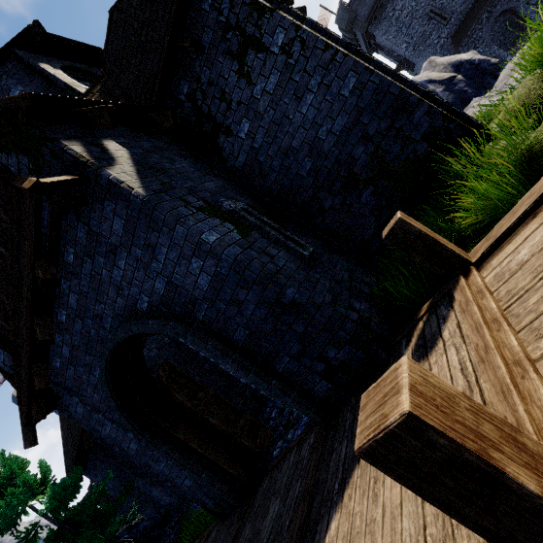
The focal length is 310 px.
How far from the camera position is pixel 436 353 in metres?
2.99

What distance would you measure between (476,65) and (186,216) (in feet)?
40.0

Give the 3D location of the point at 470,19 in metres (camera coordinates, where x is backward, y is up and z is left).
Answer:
(-27.84, 22.29, -17.76)

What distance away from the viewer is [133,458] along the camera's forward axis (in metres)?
7.33

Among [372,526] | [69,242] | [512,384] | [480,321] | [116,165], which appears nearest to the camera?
[512,384]

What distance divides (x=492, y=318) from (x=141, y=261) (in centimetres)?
454

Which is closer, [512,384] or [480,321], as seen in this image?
[512,384]

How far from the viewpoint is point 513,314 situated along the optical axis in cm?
251

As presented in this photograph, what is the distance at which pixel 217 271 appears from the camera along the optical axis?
14.4 ft

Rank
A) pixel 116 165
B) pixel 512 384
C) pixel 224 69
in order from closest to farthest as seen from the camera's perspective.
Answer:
1. pixel 512 384
2. pixel 116 165
3. pixel 224 69

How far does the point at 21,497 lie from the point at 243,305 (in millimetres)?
13621

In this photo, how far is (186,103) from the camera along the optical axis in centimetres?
679

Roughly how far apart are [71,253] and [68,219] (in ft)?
1.96

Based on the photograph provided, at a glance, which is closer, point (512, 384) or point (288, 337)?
point (512, 384)

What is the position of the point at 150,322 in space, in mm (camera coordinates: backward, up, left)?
(-5017, -828, 1917)

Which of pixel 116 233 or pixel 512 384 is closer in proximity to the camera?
pixel 512 384

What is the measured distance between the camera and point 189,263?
449 centimetres

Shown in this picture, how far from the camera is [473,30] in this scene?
1114 inches

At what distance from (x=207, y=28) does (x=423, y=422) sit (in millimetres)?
7357

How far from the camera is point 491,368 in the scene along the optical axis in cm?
213

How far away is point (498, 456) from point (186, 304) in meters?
4.38

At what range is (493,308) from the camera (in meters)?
2.66

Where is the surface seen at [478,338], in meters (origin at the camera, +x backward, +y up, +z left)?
(-2.47, -0.56, -1.72)
